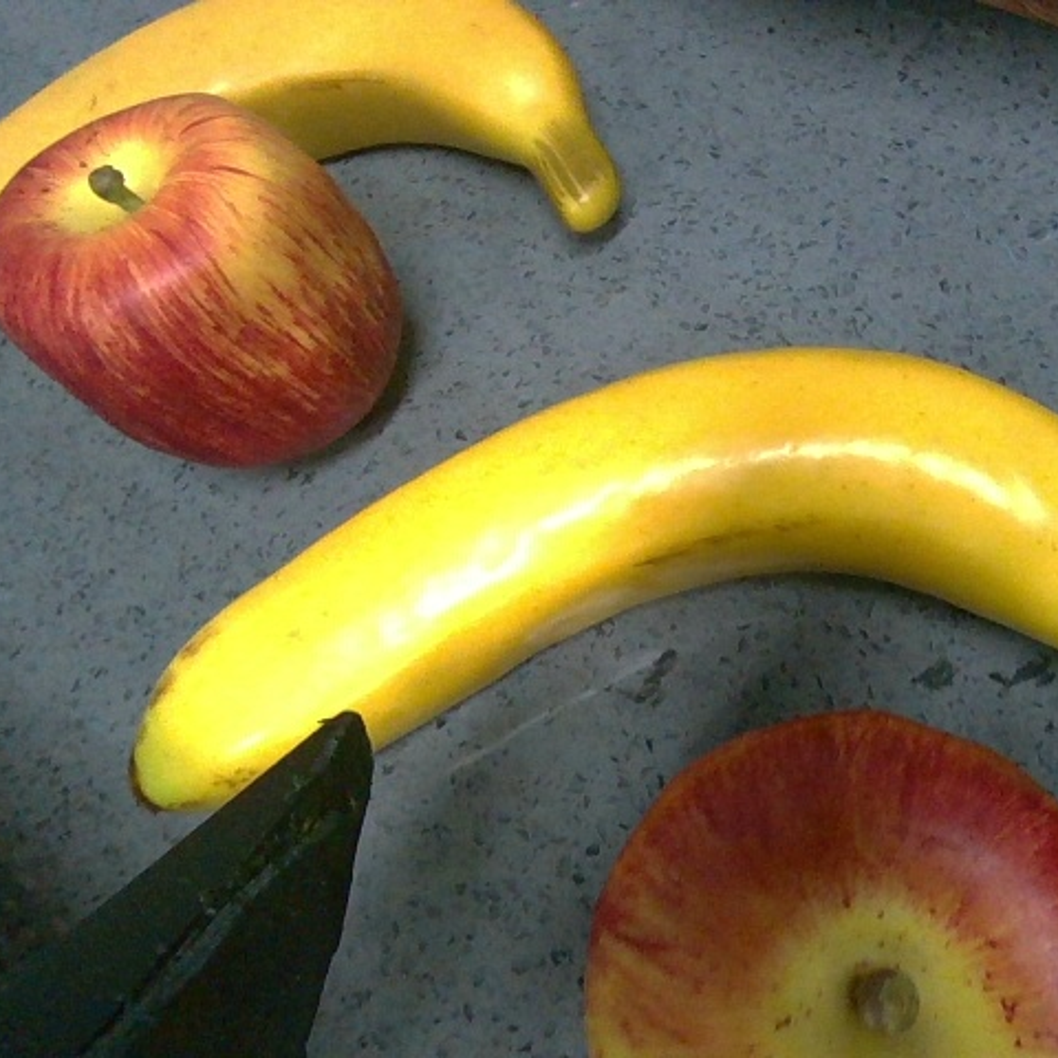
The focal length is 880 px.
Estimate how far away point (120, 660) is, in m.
0.192
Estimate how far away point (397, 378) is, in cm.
20.8
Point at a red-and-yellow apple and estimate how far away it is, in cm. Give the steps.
Pixel: (181, 265)
Endpoints: (95, 409), (306, 154)
Apparent size = √((306 − 95)² + (409 − 154)²) = 331 px
True size ≈ 6.2 cm
Depth = focal length × true size / apparent size = 880 × 6.2 / 331 = 16.5 cm
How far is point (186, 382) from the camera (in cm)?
15.9
